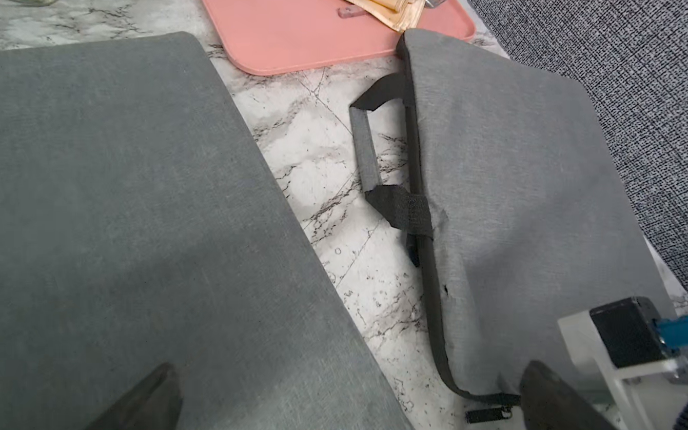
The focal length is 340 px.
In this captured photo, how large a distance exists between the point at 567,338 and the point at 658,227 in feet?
1.47

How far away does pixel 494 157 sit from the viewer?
0.34 m

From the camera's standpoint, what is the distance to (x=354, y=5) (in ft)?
1.37

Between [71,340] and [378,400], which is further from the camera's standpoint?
[378,400]

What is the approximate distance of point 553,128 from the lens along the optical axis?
15.67 inches

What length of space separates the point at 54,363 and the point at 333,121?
0.870ft

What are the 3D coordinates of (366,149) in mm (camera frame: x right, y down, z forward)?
(22, -61, 333)

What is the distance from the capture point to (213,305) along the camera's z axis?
217mm

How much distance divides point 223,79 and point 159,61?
2.38 inches

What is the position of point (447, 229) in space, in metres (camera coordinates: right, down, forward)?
(0.087, 0.010, 0.293)

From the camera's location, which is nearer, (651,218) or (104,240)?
(104,240)

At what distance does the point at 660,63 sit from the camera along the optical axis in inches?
17.43

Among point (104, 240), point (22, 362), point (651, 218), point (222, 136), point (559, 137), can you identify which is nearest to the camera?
point (22, 362)

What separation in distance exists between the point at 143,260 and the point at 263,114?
0.538 ft

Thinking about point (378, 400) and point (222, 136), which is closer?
point (378, 400)

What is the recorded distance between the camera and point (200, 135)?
0.850 ft

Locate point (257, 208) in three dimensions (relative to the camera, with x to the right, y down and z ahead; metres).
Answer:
(-0.063, -0.006, 0.253)

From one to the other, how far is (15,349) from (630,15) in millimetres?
694

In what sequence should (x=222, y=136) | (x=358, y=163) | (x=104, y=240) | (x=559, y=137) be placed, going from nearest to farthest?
(x=104, y=240), (x=222, y=136), (x=358, y=163), (x=559, y=137)

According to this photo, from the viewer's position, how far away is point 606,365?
0.19 meters

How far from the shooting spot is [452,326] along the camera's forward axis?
26.1cm

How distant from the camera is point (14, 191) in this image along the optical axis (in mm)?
199

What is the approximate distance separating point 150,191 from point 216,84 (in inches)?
4.22
